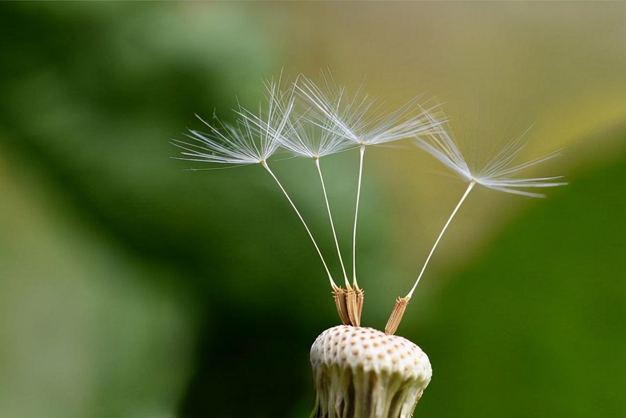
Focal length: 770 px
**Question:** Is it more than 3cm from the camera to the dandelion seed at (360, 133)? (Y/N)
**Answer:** Y

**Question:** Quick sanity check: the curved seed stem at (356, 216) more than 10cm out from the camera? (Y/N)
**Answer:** N

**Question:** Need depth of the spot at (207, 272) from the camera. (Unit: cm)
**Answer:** 6.4

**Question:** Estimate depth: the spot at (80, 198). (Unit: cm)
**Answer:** 6.5

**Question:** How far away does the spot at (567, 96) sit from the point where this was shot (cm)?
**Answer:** 6.5

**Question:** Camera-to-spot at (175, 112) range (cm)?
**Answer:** 6.5

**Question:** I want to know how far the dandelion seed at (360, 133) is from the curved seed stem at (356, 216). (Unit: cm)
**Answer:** 0.7

